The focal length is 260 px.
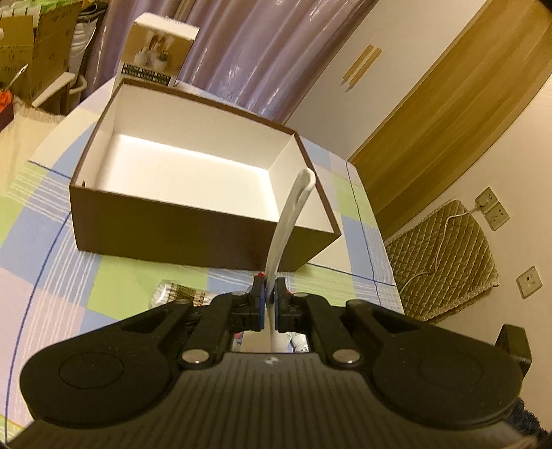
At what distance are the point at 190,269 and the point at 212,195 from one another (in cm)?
14.8

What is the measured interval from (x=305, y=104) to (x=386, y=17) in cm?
69.8

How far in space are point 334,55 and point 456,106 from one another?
34.12 inches

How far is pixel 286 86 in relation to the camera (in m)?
1.44

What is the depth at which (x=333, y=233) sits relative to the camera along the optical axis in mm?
346

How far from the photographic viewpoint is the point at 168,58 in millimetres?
399

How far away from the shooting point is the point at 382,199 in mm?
999

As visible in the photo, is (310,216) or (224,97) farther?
(224,97)

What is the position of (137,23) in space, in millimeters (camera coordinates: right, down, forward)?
(-247, -363, 323)

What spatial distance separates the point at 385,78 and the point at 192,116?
2.450 ft

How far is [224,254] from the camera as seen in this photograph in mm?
329

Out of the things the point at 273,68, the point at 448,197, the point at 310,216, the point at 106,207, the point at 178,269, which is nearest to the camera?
the point at 106,207

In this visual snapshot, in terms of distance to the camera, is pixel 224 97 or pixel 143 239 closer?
pixel 143 239

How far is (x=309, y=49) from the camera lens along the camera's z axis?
48.91 inches

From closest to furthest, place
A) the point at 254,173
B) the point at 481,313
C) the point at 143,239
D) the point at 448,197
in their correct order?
the point at 143,239, the point at 254,173, the point at 481,313, the point at 448,197

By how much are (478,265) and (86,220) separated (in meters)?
1.04

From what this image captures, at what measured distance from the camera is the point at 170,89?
35.7 centimetres

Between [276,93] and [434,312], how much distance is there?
1.45 meters

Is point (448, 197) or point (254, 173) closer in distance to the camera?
point (254, 173)

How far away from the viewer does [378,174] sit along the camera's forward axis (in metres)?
0.90

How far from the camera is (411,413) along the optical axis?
35 mm

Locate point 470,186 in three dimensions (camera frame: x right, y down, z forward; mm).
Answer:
(837, -138, 835)

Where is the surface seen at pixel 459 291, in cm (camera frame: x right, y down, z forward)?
(66.6, 25.4, 70.5)
